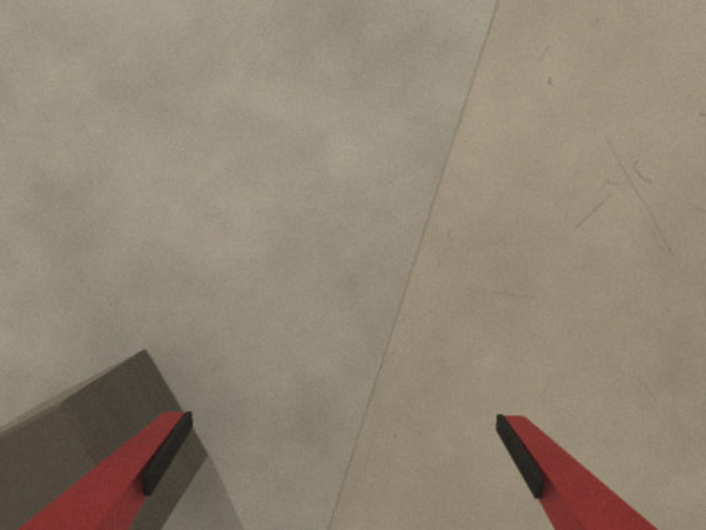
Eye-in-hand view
The distance between the lens and the spot at pixel <601, 305> is 6.6 inches.
The camera sees the spot at pixel <79, 29> at a depth of 6.3 inches.
From the lens, the cube at <88, 439> is about 5.0 inches away.
